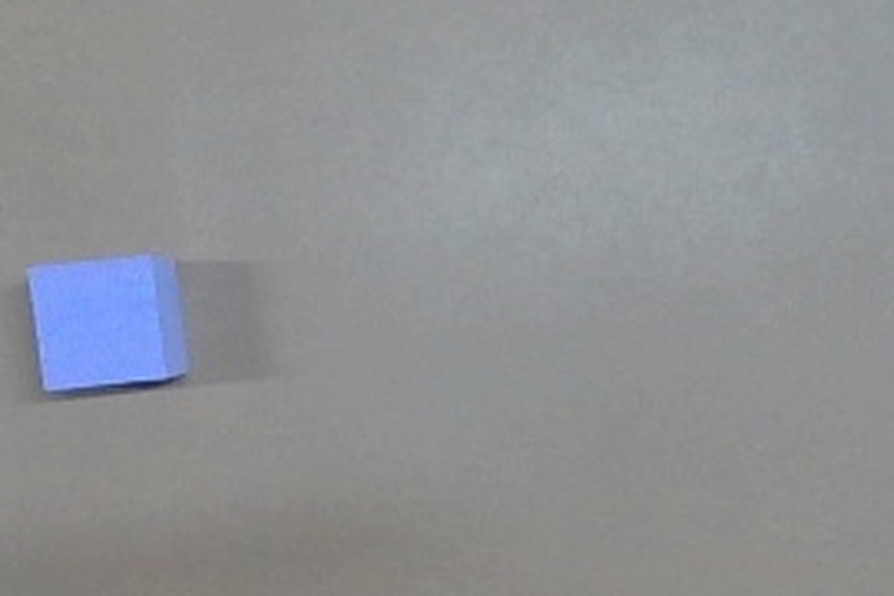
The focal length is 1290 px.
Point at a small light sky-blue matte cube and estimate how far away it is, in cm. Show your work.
Location: (107, 312)
Edges: (37, 329), (179, 314)
Size in the image = sqrt((179 - 37)^2 + (329 - 314)^2) = 143 px
Physical size: about 6.8 cm
Distance = focal length * physical size / size in the image = 1290 * 6.8 / 143 = 61.3 cm
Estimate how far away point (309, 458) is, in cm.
68.7
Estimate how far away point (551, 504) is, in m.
0.692
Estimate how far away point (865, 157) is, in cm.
66.8
